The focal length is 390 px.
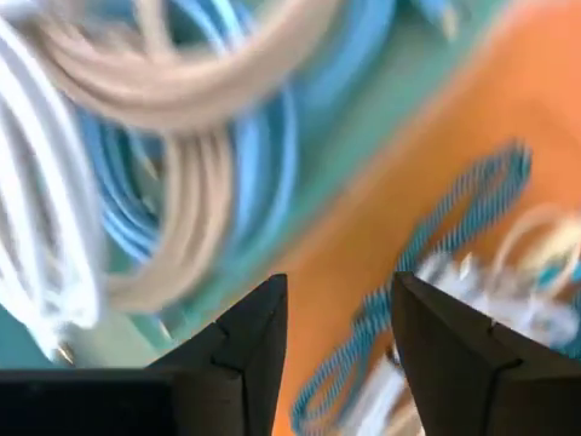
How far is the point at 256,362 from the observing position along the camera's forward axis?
64 mm

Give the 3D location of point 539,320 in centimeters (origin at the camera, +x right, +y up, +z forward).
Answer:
(9.9, -4.1, 15.2)

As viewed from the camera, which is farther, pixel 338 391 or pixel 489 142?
pixel 338 391

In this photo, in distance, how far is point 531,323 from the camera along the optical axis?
0.502 ft

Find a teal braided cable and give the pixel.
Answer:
(461, 230)

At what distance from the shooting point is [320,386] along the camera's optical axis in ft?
0.617

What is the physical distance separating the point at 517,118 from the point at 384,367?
0.120m

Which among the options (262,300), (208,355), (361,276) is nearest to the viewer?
(208,355)

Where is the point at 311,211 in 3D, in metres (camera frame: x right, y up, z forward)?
(0.010, 0.003, 0.181)

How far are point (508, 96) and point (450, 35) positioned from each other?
33mm

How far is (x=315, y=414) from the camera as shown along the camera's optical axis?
189mm

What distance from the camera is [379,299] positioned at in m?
0.175

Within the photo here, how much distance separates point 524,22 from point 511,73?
1.9 centimetres

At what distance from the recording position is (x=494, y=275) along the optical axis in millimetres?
158

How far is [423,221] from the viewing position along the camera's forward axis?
0.165 m

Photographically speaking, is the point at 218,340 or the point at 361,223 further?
the point at 361,223

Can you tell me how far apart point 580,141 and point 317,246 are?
0.368 ft

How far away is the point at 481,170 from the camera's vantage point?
15.5 cm
